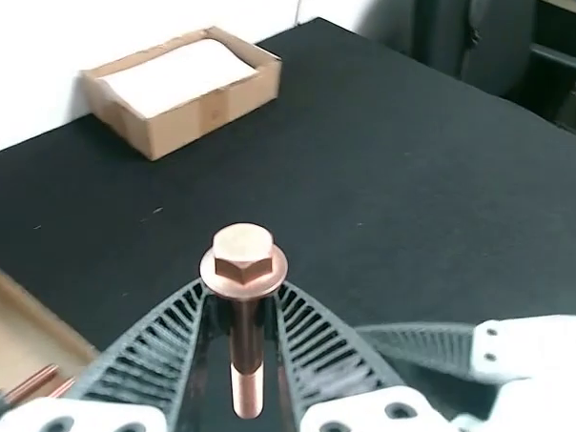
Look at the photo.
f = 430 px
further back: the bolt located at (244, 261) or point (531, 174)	point (531, 174)
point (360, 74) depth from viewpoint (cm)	79.1
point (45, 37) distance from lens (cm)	50.9
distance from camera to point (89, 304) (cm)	38.2
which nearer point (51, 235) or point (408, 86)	point (51, 235)
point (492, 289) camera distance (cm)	39.6
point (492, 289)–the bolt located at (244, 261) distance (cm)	35.1
